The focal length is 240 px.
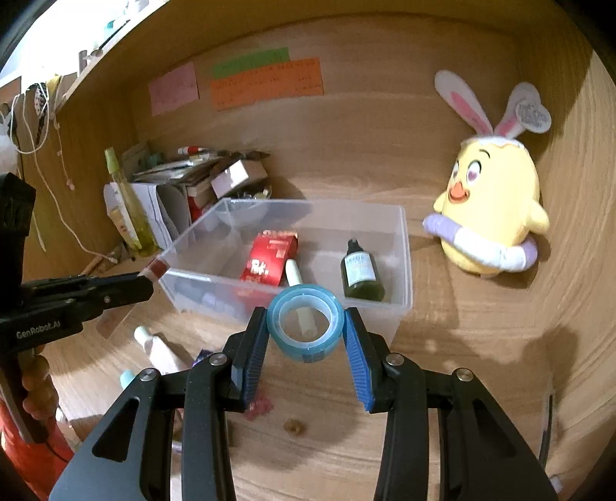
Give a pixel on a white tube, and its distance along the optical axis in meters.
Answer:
(295, 272), 0.281 meters

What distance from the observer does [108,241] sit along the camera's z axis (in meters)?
0.416

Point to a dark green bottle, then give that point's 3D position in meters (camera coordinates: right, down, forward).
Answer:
(360, 272), at (0.057, 0.015, 0.233)

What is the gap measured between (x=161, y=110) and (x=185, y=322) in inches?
17.73

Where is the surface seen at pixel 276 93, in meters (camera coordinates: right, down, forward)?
(-0.044, -0.264, 0.319)

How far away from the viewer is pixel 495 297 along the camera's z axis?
0.224 metres

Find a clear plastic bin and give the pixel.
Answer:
(400, 270)

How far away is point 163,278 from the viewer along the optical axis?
0.231 metres

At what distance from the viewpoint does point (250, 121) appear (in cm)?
36.2

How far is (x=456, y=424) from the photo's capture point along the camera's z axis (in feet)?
0.151

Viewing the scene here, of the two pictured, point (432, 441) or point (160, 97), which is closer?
point (432, 441)

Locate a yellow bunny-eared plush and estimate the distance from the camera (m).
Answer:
[489,216], 0.190 m

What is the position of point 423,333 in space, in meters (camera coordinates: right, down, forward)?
(0.121, 0.078, 0.211)

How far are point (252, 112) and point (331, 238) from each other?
25.8 centimetres

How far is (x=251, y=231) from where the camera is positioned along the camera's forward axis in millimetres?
360

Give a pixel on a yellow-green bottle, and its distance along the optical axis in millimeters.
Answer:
(127, 200), 325 millimeters

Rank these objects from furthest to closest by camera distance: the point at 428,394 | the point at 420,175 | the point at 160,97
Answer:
the point at 160,97 > the point at 420,175 > the point at 428,394

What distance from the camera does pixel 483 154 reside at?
191mm

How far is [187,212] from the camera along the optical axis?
1.226ft

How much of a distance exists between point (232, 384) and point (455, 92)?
0.375 metres

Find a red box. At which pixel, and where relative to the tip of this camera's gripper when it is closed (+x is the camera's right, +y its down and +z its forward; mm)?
(270, 256), offset (-44, -37, 174)

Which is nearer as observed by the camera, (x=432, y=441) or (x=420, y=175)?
(x=432, y=441)

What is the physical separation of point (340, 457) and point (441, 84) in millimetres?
432
